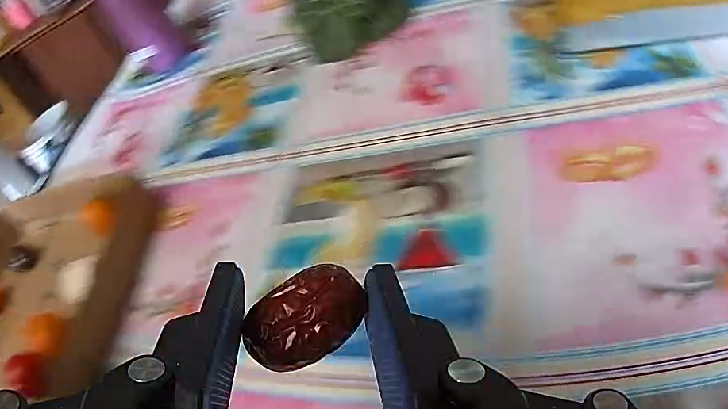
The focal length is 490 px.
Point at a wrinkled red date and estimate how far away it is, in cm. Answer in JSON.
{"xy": [313, 313], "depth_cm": 11.2}
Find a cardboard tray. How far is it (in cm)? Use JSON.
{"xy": [44, 219], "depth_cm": 40.8}
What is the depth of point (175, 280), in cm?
29.6
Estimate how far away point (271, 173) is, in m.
0.325
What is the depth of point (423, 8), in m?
0.391
